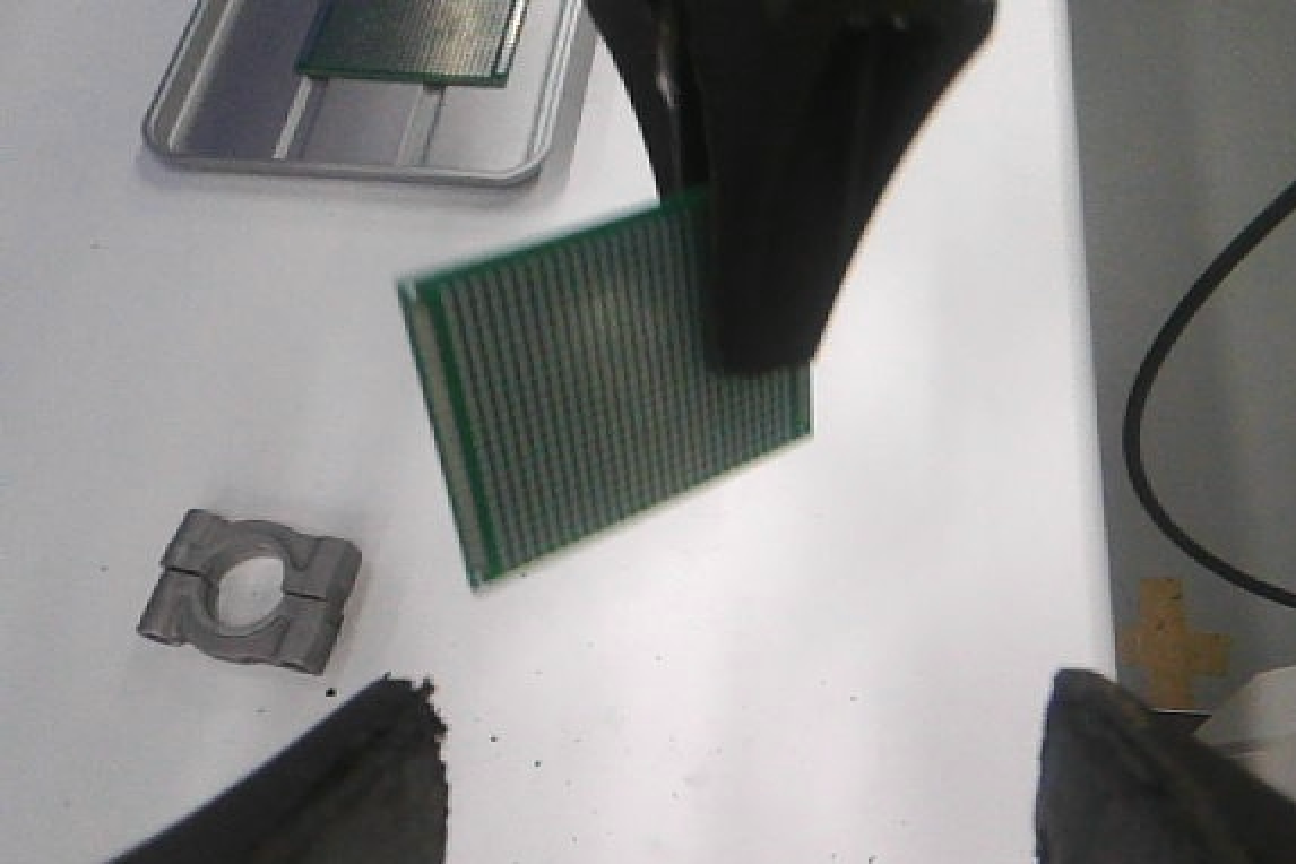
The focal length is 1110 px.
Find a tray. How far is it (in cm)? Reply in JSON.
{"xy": [342, 154], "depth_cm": 39.8}
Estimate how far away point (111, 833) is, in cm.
29.4
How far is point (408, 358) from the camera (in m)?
0.36
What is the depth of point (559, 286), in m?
0.16
